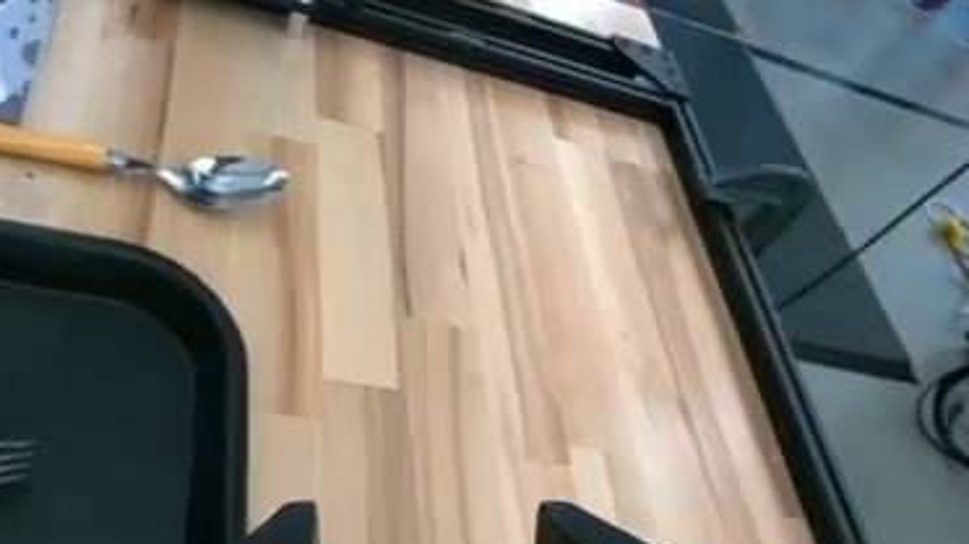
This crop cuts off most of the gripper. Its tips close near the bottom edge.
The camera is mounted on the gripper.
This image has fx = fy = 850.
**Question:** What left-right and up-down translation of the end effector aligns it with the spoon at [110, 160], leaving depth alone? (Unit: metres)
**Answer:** 0.148 m to the left / 0.010 m up

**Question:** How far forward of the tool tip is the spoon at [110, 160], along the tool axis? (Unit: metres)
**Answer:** 0.386 m

